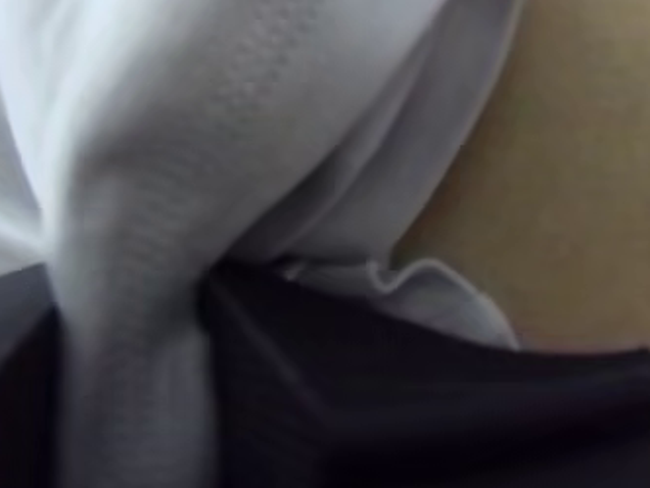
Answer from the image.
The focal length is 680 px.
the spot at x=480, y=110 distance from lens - 9.7 cm
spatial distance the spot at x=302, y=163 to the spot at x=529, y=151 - 3.6 cm
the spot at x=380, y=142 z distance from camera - 9.5 cm
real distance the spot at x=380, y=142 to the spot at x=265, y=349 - 4.1 cm
